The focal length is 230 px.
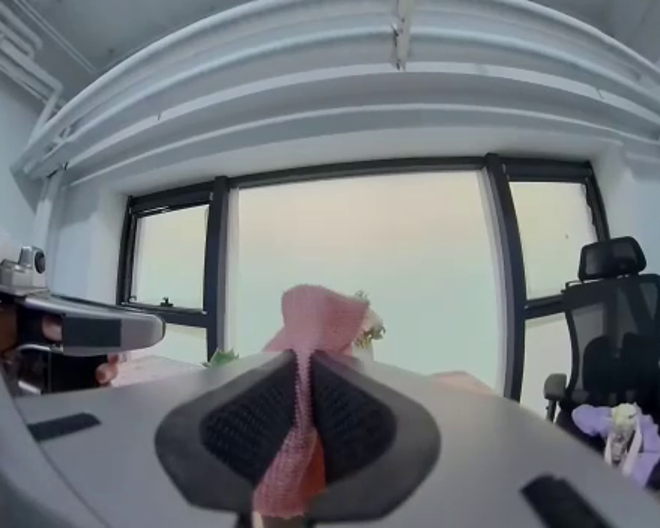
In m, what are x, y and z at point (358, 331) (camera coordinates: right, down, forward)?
(0.016, 0.038, 0.125)

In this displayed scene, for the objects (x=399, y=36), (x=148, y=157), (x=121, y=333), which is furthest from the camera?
(x=148, y=157)

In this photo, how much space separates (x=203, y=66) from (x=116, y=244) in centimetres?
148.9

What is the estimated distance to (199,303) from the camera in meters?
1.348

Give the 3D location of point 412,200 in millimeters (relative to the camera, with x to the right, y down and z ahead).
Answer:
(483, -356, 1259)

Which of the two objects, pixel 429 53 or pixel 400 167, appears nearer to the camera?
pixel 429 53

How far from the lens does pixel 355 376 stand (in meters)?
0.085

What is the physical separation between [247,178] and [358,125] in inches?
30.72

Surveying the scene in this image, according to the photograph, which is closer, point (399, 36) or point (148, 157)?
point (399, 36)

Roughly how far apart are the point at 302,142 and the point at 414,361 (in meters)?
1.287

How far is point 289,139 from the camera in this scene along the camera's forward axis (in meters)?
0.999

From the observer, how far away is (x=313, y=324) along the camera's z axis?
0.112 m

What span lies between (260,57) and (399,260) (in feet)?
3.916

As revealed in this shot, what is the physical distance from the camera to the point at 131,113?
80.5cm

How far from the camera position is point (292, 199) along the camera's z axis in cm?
135.1

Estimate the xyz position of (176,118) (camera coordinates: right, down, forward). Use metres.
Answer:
(-0.877, -0.838, 0.979)

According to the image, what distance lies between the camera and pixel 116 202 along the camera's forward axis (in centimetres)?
130.3

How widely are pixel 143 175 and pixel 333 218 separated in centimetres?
130.1

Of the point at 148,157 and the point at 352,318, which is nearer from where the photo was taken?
the point at 352,318

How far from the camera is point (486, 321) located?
1144mm

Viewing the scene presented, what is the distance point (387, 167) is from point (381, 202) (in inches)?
8.06

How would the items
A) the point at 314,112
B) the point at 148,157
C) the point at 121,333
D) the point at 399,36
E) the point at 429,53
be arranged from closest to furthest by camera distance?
the point at 121,333 < the point at 399,36 < the point at 429,53 < the point at 314,112 < the point at 148,157

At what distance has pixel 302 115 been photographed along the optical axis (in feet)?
3.298
